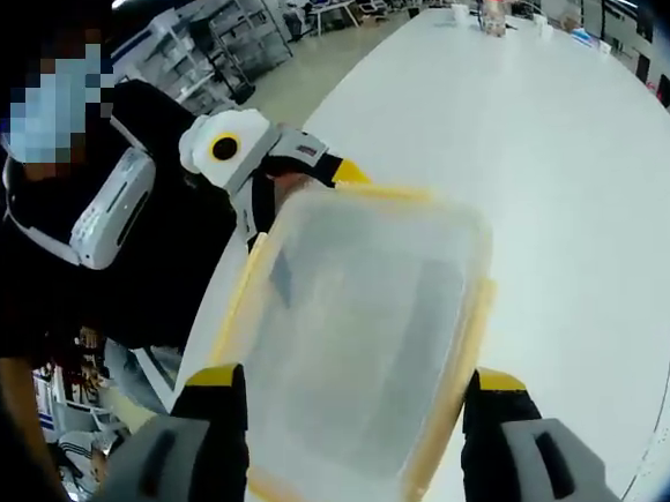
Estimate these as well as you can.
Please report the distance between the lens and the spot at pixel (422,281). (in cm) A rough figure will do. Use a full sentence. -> The spot at pixel (422,281) appears at a camera distance of 19 cm.
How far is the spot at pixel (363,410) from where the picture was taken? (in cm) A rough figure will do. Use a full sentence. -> The camera is separated from the spot at pixel (363,410) by 16 cm.
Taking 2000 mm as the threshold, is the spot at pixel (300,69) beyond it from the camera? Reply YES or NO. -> YES
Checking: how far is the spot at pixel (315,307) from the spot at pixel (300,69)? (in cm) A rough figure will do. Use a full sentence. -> The distance of the spot at pixel (315,307) from the spot at pixel (300,69) is about 386 cm.
